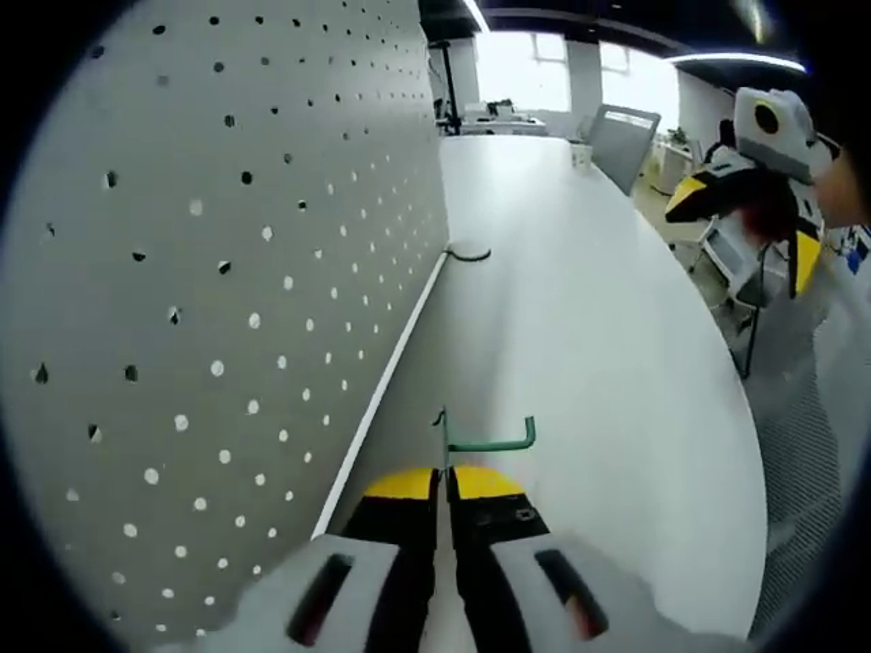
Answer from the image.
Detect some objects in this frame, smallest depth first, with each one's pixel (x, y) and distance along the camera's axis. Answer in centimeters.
- white cup: [581, 154], 63.8 cm
- gray mesh chair: [621, 139], 70.1 cm

